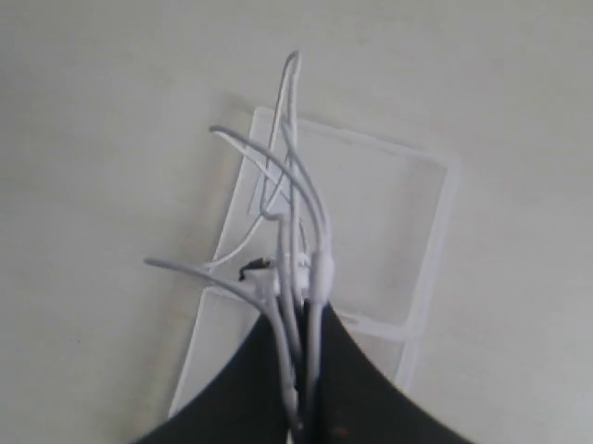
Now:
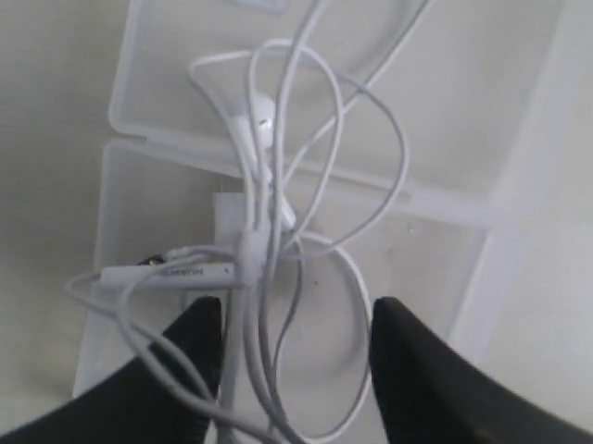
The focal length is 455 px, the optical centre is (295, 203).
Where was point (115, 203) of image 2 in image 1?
[201, 322]
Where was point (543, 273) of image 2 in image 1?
[437, 368]
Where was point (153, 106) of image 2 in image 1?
[228, 270]
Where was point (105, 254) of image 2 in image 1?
[192, 352]
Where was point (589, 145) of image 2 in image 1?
[452, 296]
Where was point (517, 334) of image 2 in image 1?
[426, 407]
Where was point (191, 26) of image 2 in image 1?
[250, 232]
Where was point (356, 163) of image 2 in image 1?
[331, 302]
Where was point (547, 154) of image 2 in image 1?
[430, 300]
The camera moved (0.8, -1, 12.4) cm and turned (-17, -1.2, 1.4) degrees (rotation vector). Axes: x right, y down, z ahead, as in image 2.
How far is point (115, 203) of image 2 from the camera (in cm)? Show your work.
Match in image 1: (201, 322)
Lens distortion: small
With the camera's turn undone = (201, 322) rotated by (17, 1.2, -1.4) degrees = (215, 186)
Parallax in x = 215 - 115 = 100 px
Pixels from centre = 215 - 295 = -80 px
Depth = (focal length * move right - pixels from centre * move ahead) / parallax = (455 * 0.8 - (-80) * 12.4) / 100 = (364 - (-992)) / 100 = 1356 / 100 = 13.6 cm
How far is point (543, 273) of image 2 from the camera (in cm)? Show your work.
Match in image 1: (437, 368)
Lens distortion: small
With the camera's turn undone = (437, 368) rotated by (17, 1.2, -1.4) degrees = (441, 224)
Parallax in x = 441 - 543 = -102 px
Pixels from centre = 441 - 295 = 146 px
Depth = (focal length * move right - pixels from centre * move ahead) / parallax = (455 * 0.8 - 146 * 12.4) / (-102) = (364 - 1810.4) / (-102) = -1446.4 / (-102) = 14.2 cm
